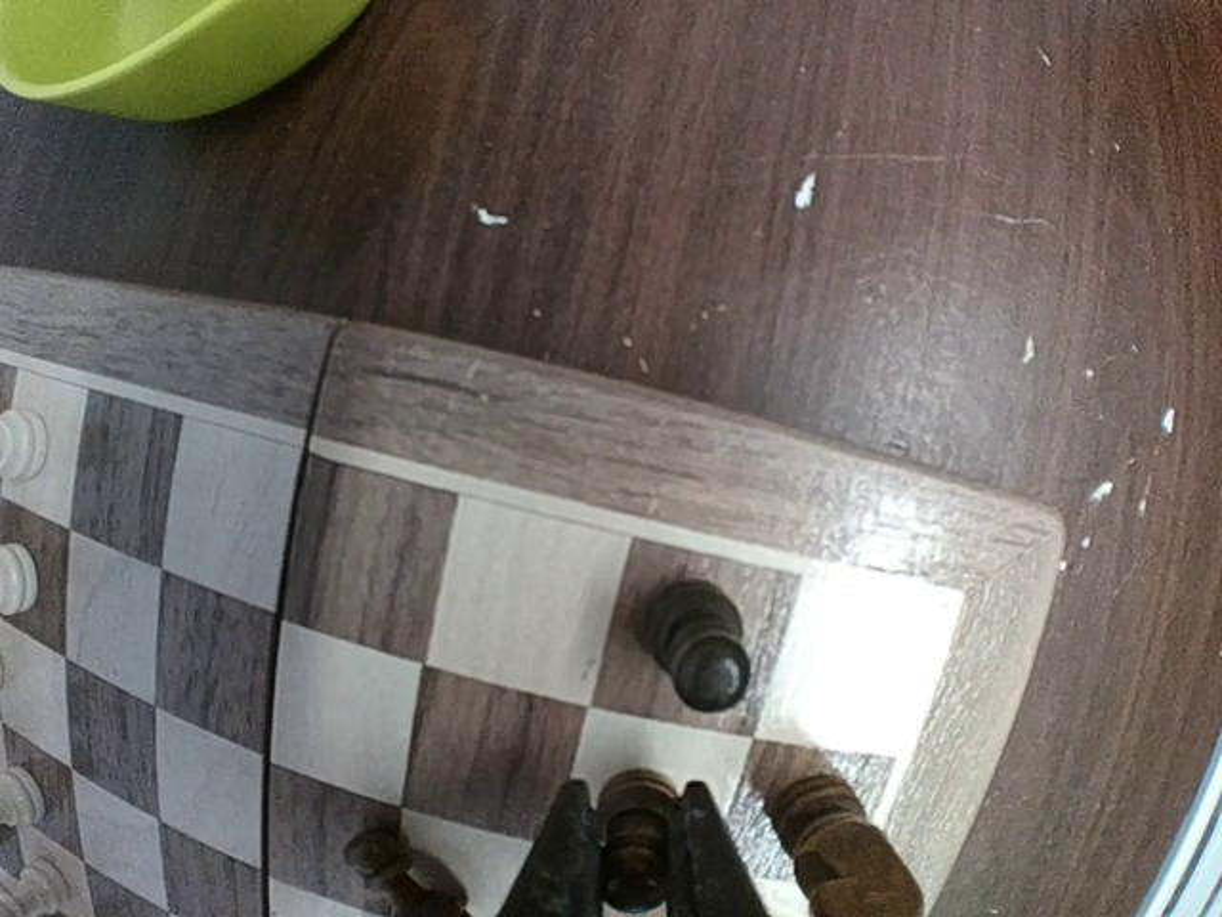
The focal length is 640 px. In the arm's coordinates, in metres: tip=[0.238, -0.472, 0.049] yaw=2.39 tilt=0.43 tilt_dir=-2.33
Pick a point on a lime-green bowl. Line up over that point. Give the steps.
Lime-green bowl: at (134, 58)
Where the gripper would land: (635, 810)
Gap right in the image: about -0.089 m
Gap up in the image: about 0.126 m
Image right, in the arm's axes = (cos(yaw), sin(yaw)) = (cos(2.39), sin(2.39)) = (-0.731, 0.683)
Image up, in the arm's axes = (-sin(yaw), cos(yaw)) = (-0.683, -0.731)
Move = gap right * image right + gap up * image up = -0.089 * (-0.731, 0.683) + 0.126 * (-0.683, -0.731) = (-0.021, -0.153) m
Goal = tip + move = (0.238, -0.472) + (-0.021, -0.153) = (0.217, -0.625) m
Length of the move = sqrt((-0.021)^2 + (-0.153)^2) = 0.154 m
Lined up to begin with (within 0.02 m)? 0.154 >= 0.02, so no
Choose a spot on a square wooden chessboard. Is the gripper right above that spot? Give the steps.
Square wooden chessboard: at (350, 597)
Where the gripper would land: (635, 810)
Gap right in the image: about -0.050 m
Gap up in the image: about 0.031 m
Image right, in the arm's axes = (cos(yaw), sin(yaw)) = (cos(2.39), sin(2.39)) = (-0.731, 0.683)
Image up, in the arm's axes = (-sin(yaw), cos(yaw)) = (-0.683, -0.731)
Move = gap right * image right + gap up * image up = -0.050 * (-0.731, 0.683) + 0.031 * (-0.683, -0.731) = (0.015, -0.057) m
Goal = tip + move = (0.238, -0.472) + (0.015, -0.057) = (0.253, -0.529) m
Length of the move = sqrt(0.015^2 + (-0.057)^2) = 0.059 m
Lined up (within 0.02 m)? 0.059 >= 0.02, so no
